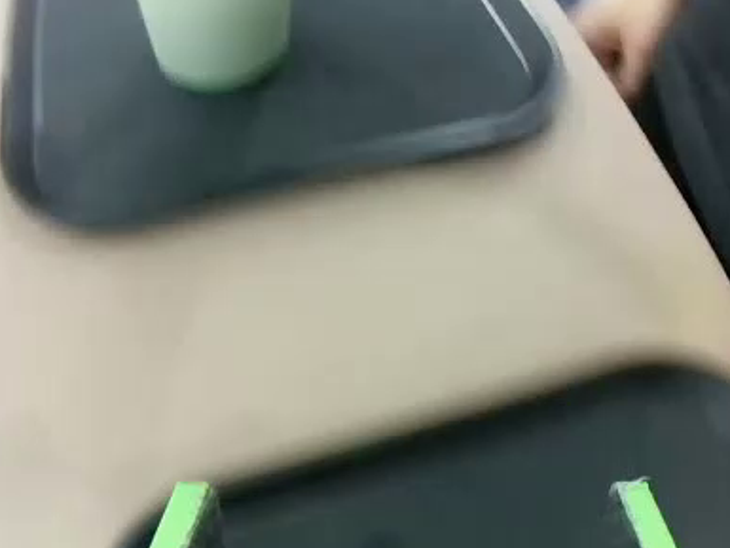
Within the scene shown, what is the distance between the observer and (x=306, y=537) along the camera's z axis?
0.708 feet

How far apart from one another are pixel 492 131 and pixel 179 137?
5.43 inches

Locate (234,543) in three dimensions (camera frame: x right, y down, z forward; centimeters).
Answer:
(-4.5, 8.8, 21.3)

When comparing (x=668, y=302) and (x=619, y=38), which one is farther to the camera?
(x=619, y=38)

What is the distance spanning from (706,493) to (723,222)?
0.14 metres

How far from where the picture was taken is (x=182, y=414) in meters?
0.24

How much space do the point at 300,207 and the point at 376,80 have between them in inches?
3.10

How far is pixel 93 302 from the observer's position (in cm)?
25.9

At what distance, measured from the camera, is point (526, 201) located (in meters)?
0.29

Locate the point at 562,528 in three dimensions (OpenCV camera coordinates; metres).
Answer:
(0.068, 0.087, 0.219)

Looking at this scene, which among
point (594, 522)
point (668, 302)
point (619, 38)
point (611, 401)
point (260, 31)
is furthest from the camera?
point (619, 38)

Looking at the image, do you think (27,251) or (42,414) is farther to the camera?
(27,251)

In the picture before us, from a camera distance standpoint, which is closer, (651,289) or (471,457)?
(471,457)

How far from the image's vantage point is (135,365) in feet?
0.81

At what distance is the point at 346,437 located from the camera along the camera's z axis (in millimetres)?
236

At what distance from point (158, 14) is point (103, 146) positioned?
64 millimetres

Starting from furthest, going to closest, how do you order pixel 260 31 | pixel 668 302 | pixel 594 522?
pixel 260 31 → pixel 668 302 → pixel 594 522

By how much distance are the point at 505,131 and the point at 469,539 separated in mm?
173

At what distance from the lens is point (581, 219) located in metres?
0.28

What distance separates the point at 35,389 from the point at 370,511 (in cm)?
13.5

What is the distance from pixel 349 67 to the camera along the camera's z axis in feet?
1.05

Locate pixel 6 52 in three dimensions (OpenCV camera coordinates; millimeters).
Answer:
(-198, -125, 331)

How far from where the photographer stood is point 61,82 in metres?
0.31
